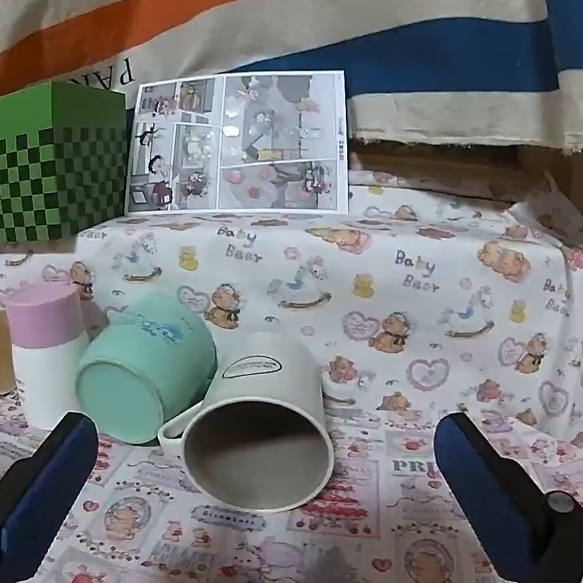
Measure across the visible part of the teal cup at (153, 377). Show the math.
True span ≈ 8.2 cm
Edge pixels: (107, 326), (184, 411)
Span in pixels = √((184 - 107)² + (411 - 326)²) = 115 px
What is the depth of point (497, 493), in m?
0.067
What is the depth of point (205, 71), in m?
0.390
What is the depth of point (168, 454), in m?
0.270
